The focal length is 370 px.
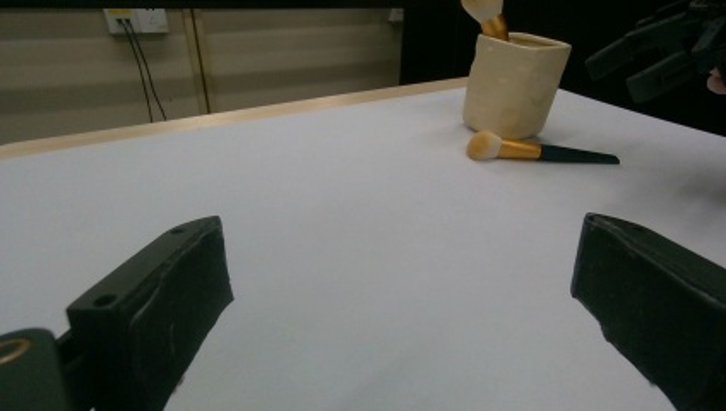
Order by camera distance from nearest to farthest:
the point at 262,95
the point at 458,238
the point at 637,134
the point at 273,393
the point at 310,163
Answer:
1. the point at 273,393
2. the point at 458,238
3. the point at 310,163
4. the point at 637,134
5. the point at 262,95

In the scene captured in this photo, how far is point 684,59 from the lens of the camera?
284 millimetres

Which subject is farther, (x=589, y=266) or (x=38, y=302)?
(x=38, y=302)

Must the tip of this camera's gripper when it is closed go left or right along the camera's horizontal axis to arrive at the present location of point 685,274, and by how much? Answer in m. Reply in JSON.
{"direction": "right", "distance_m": 0.046}

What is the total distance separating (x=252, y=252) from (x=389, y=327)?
10.6 centimetres

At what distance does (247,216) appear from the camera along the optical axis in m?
0.286

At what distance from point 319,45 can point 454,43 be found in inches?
24.59

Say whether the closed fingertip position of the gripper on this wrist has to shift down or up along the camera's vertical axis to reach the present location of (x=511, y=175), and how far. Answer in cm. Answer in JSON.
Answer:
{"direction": "up", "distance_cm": 3.6}

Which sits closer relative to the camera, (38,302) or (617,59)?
(38,302)

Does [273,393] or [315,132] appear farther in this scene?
[315,132]

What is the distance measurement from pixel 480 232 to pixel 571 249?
68 mm

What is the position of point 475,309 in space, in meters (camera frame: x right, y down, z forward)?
(0.069, 0.063, 0.224)

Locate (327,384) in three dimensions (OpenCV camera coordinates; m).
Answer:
(-0.016, 0.087, 0.178)

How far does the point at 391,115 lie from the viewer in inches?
19.25

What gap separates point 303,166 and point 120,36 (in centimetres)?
119.2

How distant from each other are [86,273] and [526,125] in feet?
1.423

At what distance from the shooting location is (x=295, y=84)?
5.330 ft

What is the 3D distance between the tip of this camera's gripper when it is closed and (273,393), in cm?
11.4

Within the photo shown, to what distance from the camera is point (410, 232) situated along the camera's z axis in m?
0.283

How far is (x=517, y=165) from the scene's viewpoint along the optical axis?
1.285ft

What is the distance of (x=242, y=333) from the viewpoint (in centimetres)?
19.9

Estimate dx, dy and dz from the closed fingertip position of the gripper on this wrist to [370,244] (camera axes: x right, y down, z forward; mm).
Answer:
(-4, 21, 156)

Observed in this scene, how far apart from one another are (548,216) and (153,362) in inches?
12.55

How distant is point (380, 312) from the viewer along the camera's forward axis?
0.217 meters

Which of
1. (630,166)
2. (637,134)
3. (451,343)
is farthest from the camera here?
(637,134)

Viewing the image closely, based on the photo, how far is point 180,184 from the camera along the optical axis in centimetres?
31.7

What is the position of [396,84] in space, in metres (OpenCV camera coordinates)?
(0.183, -0.633, 1.949)
